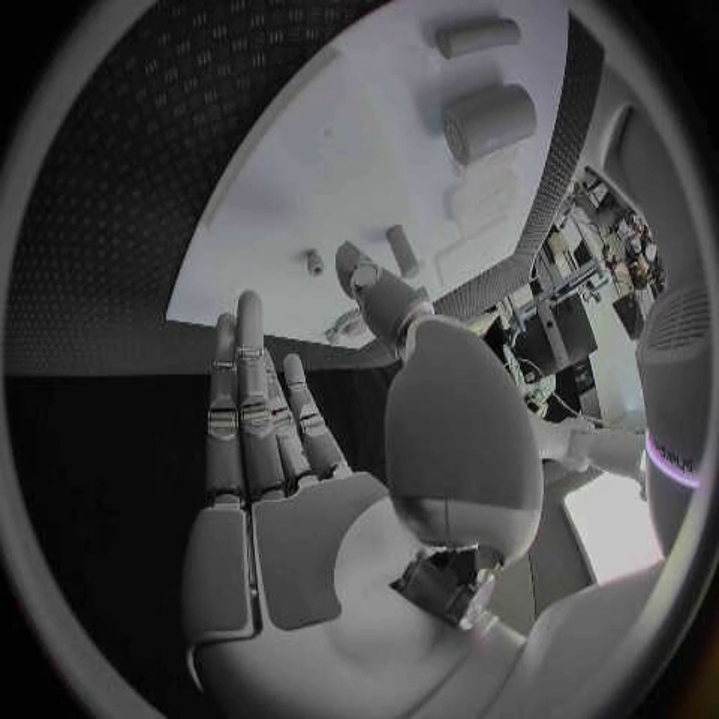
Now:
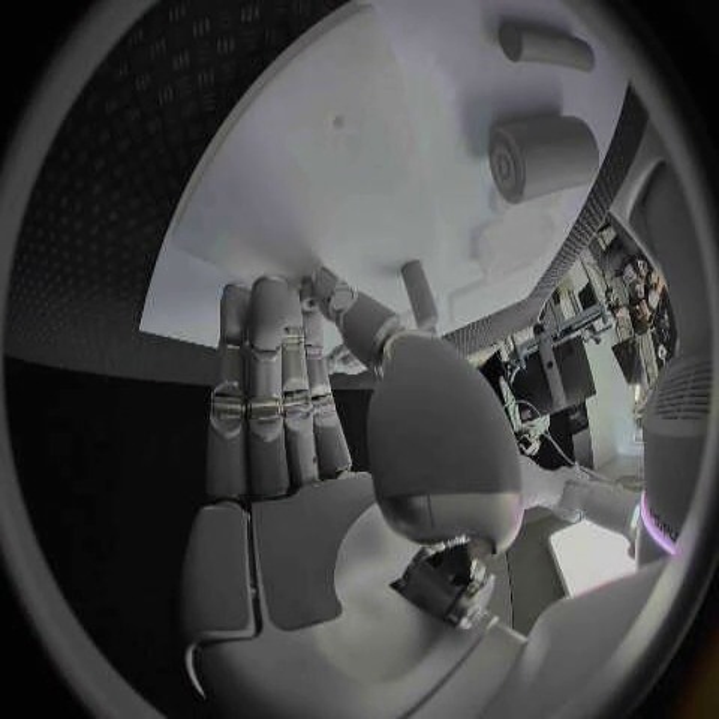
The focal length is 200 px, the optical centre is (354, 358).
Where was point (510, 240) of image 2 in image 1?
[479, 198]
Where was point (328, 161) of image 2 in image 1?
[323, 161]
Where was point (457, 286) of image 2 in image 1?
[440, 247]
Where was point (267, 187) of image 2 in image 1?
[282, 184]
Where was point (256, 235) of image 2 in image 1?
[274, 220]
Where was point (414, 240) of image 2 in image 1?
[393, 210]
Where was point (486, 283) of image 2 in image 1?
[465, 241]
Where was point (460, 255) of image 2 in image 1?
[437, 218]
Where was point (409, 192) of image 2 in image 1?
[384, 173]
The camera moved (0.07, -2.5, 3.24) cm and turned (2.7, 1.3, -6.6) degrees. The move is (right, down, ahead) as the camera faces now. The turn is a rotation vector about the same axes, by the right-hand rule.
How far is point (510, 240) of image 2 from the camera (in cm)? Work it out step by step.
Same point in image 1: (479, 198)
Lens distortion: too large to triangulate
Depth by eye ≈ 13.8 cm
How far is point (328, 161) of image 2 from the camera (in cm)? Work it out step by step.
Same point in image 1: (323, 161)
Lens distortion: small
With the camera's turn undone = (323, 161) rotated by (-2.7, -1.3, 6.6) degrees = (341, 176)
Shift in y = 176 - 161 = 15 px
Pixels from centre = 176 - 358 = -182 px
Depth = (focal length * move down - pixels from centre * move ahead) / shift = (200 * (-2.5) - (-182) * 3.24) / 15 = (-500 - (-589.68)) / 15 = 89.68 / 15 = 6.0 cm
